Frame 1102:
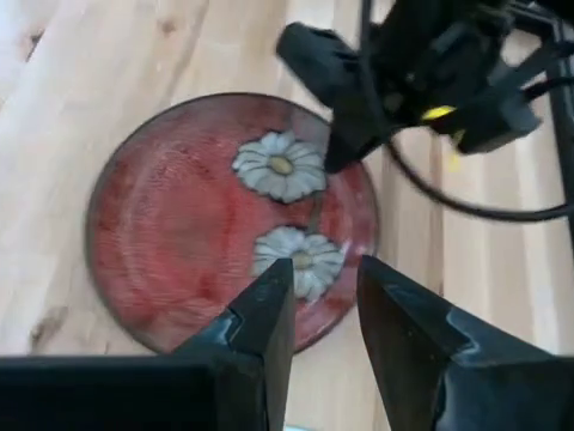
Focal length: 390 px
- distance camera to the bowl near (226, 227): 0.323 m.
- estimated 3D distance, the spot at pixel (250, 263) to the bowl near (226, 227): 0.036 m.
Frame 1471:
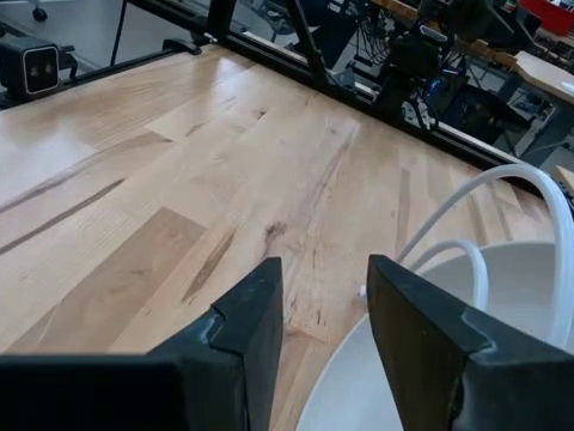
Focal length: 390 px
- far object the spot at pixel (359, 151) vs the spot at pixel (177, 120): The spot at pixel (359, 151).
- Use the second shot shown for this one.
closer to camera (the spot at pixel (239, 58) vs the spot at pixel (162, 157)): The spot at pixel (162, 157).
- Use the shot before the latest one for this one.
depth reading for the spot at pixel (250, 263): 0.315 m.
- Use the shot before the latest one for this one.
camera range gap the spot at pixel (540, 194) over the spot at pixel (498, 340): 0.334 m.
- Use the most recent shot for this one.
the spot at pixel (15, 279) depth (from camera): 0.256 m.
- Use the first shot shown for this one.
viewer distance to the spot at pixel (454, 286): 0.341 m.
